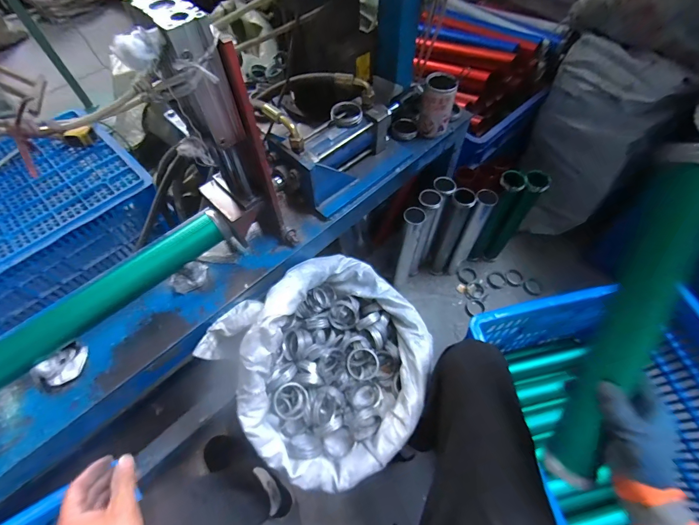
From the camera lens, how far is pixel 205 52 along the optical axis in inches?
12.46

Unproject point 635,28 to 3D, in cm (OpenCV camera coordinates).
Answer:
(65.3, -53.4, 75.1)

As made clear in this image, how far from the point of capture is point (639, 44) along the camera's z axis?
75.9 cm

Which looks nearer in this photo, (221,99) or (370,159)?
(221,99)

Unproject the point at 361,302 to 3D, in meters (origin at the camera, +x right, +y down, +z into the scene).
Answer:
(0.024, 0.083, 0.674)

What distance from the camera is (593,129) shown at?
0.865 metres

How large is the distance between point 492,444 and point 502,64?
87.8 cm

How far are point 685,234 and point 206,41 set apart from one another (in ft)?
3.550

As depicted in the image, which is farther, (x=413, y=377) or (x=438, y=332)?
(x=438, y=332)

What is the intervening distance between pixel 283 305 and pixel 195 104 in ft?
0.910

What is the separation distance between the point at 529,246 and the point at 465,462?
93.8 centimetres

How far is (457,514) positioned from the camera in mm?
430

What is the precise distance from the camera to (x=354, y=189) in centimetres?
63.3

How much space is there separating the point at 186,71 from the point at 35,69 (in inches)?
84.76

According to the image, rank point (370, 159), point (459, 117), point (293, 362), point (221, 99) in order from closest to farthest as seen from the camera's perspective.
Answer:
point (221, 99), point (293, 362), point (370, 159), point (459, 117)

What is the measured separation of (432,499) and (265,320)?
342 millimetres

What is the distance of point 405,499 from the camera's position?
737 mm

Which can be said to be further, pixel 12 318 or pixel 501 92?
pixel 501 92

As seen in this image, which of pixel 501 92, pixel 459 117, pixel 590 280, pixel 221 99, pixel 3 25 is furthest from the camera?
pixel 3 25

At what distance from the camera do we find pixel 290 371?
59.5cm

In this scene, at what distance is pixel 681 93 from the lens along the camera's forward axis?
69.4 cm

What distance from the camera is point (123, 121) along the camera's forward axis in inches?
47.14

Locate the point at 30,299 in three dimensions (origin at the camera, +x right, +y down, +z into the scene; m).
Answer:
(-0.751, 0.086, 0.767)
